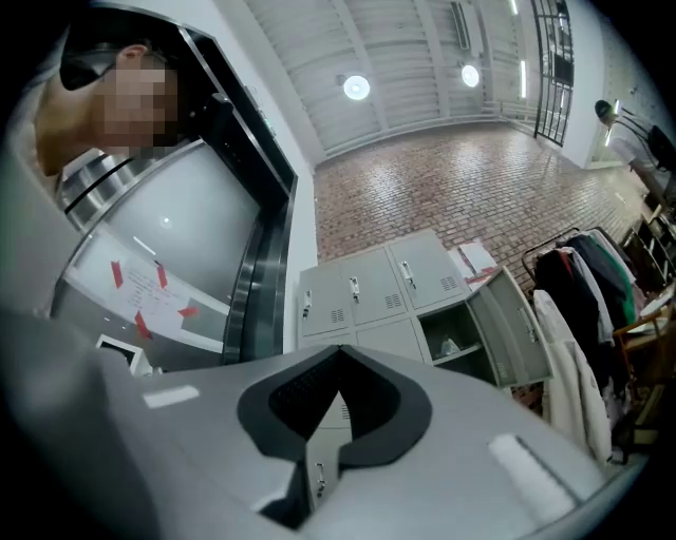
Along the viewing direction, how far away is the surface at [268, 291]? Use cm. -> Looks like 81.8 cm.
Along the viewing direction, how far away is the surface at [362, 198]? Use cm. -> Looks like 193.7 cm.
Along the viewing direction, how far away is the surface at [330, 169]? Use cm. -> Looks like 292.5 cm.
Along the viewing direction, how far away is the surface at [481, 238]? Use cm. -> Looks like 106.9 cm.
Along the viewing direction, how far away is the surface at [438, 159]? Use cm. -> Looks like 184.5 cm.
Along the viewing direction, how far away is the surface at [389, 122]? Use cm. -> Looks like 284.1 cm.
